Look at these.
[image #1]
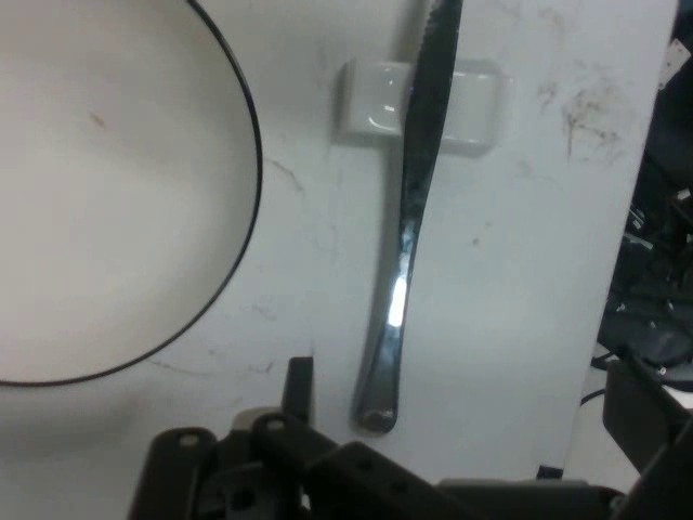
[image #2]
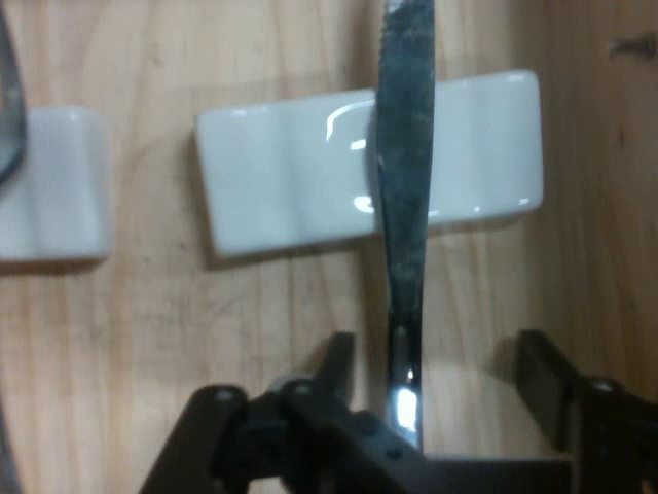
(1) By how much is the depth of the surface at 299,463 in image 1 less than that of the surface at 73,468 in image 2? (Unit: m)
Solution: 0.088 meters.
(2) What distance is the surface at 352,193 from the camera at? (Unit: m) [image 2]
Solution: 0.183 meters.
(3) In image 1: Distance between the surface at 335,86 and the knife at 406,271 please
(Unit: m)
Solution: 0.088 meters.
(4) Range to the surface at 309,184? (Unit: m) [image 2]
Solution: 0.182 meters.
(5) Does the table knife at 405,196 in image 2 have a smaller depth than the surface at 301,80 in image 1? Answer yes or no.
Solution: Yes.
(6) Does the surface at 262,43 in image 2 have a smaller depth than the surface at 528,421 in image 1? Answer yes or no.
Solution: Yes.
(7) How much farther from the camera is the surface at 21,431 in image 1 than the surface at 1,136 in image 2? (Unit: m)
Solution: 0.111 meters.
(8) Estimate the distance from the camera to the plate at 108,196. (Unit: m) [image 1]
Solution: 0.280 meters.
